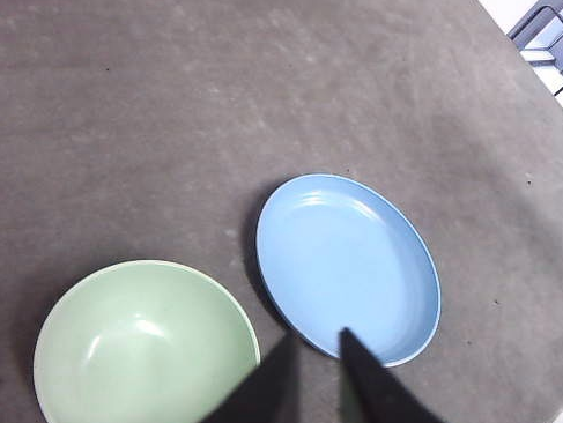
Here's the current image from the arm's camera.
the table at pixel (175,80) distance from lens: 551mm
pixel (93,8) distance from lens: 552mm
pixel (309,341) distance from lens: 433mm
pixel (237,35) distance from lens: 640mm
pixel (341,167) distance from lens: 595mm
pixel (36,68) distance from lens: 481mm
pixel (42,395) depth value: 295mm
